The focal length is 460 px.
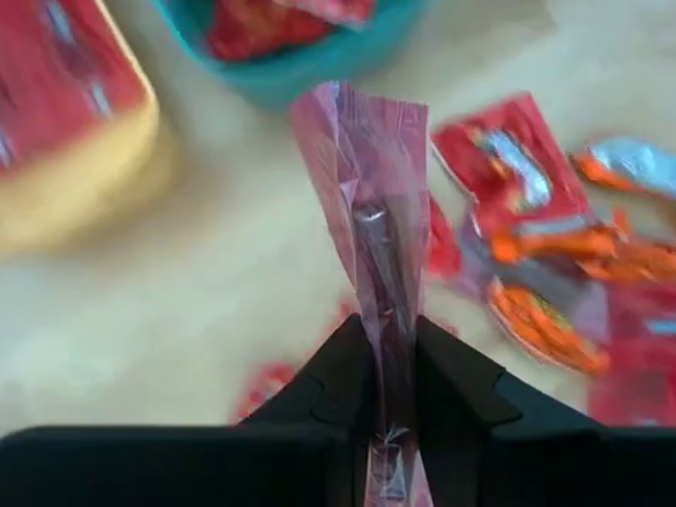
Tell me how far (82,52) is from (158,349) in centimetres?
18.3

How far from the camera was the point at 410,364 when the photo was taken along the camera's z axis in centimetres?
8.8

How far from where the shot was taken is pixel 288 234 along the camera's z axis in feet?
0.916

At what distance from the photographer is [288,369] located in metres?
0.275

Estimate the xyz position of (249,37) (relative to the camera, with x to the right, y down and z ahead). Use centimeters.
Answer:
(-5.1, -12.4, 26.3)

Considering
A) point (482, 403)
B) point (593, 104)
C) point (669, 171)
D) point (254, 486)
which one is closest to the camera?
point (254, 486)

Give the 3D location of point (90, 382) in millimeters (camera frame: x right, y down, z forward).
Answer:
(-149, 78, 274)

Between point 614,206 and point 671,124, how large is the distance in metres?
0.066

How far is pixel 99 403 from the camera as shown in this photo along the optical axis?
273 mm

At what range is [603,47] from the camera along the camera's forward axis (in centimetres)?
28.5

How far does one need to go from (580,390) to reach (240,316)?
0.211 m

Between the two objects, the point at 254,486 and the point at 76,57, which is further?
the point at 76,57

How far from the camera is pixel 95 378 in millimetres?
274

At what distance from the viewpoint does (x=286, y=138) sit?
0.926 ft

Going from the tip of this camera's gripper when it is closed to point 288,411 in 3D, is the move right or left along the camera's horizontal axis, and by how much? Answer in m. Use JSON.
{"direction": "left", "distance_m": 0.018}

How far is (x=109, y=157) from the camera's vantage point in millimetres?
276

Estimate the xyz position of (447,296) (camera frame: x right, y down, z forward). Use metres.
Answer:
(0.066, 0.026, 0.277)

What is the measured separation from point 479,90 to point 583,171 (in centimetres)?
8.0

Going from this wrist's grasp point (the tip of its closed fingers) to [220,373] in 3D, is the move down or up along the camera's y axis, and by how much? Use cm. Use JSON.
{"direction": "down", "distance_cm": 5.2}

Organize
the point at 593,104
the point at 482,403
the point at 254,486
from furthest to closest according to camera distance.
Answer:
the point at 593,104
the point at 482,403
the point at 254,486

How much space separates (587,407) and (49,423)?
324mm

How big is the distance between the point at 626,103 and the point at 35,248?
37.6 centimetres

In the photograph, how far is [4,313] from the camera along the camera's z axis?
0.276 metres

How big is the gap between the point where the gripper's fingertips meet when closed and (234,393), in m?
0.191

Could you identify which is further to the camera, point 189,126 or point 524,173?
point 189,126

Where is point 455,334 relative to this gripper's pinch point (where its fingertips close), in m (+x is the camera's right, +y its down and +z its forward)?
(0.060, 0.029, 0.167)

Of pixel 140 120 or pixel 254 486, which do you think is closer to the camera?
pixel 254 486
